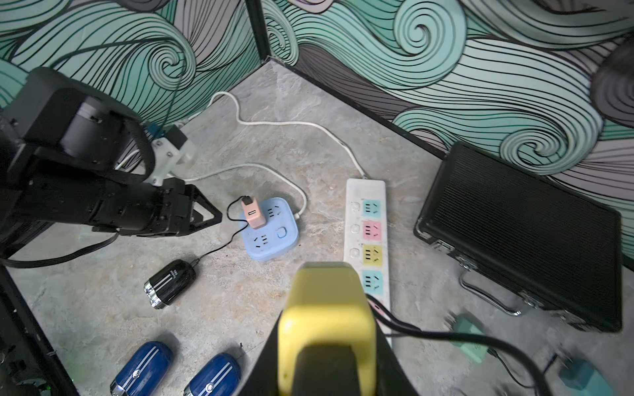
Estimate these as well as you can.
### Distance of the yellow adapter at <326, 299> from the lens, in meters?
around 0.068 m

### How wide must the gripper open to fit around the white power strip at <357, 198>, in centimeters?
around 8.0 cm

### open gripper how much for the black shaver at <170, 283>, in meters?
around 0.049 m

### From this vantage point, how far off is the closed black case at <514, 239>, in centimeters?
around 37.7 cm

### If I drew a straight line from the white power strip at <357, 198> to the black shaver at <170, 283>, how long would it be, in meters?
around 0.353 m

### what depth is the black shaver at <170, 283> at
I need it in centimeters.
around 36.7 cm

